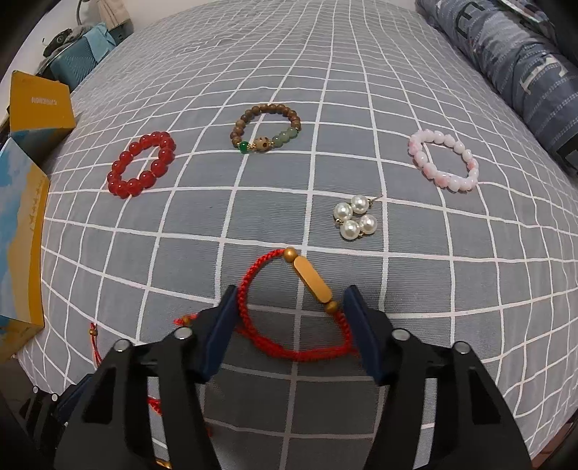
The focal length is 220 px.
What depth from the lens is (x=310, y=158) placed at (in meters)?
0.153

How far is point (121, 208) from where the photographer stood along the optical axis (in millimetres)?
142

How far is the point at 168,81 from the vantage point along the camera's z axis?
251 mm

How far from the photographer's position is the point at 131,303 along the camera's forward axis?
0.112 metres

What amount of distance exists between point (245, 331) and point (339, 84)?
258mm

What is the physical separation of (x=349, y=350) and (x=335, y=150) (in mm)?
134

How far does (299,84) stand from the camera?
209 mm

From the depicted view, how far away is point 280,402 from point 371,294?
0.077 m

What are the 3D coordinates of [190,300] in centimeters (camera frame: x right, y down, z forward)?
(-5.9, 3.7, 11.3)

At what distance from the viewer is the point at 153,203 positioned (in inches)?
5.59

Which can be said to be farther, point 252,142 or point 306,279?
point 252,142

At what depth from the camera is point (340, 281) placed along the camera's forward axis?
0.118 metres

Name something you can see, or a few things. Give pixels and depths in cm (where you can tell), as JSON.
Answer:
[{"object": "wooden bead bracelet", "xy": [260, 144]}, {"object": "grey checked bedsheet", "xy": [188, 231], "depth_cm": 13.1}, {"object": "pink bead bracelet", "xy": [421, 157]}, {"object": "red bead bracelet", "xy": [158, 166]}, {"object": "gold tube bead", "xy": [313, 286], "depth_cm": 11.2}]

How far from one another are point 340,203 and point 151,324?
0.452 ft

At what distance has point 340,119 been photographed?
0.570 feet

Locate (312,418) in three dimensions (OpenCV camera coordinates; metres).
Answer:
(0.009, 0.096, 0.088)

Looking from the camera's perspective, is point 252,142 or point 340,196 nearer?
point 340,196

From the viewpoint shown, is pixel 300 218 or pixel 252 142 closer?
pixel 300 218
